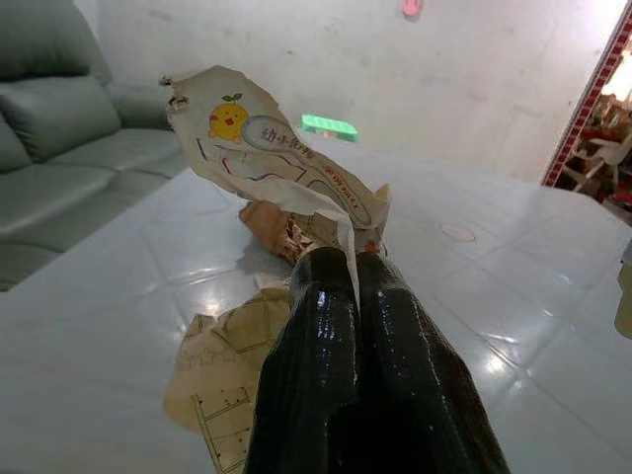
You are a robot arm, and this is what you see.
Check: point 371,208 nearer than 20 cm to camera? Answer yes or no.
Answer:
Yes.
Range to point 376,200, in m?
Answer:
0.119
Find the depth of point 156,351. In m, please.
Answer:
0.258
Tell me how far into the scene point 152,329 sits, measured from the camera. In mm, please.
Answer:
275
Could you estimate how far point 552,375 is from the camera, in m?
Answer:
0.311
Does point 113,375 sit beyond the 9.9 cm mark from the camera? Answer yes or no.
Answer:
Yes.
